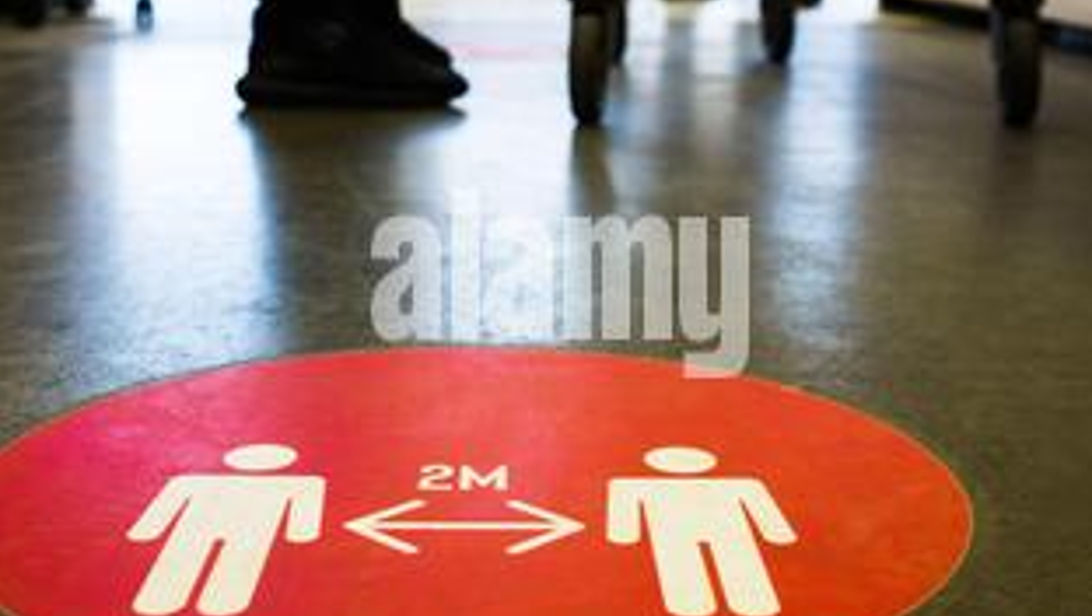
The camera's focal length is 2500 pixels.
camera range to the black shoe located at x=344, y=71 (feet): 10
the spot at pixel x=589, y=558 camera distance (feet): 5
depth at the spot at pixel x=323, y=516 (feet): 5
